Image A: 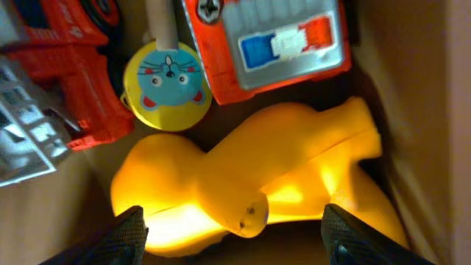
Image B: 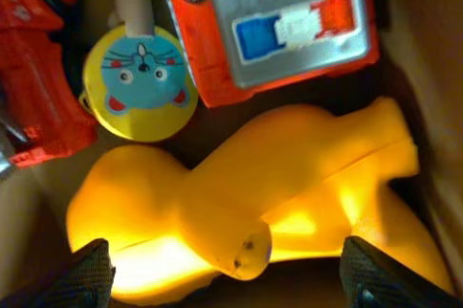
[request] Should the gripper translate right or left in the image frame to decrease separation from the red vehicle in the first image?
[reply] left
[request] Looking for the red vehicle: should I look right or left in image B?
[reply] left
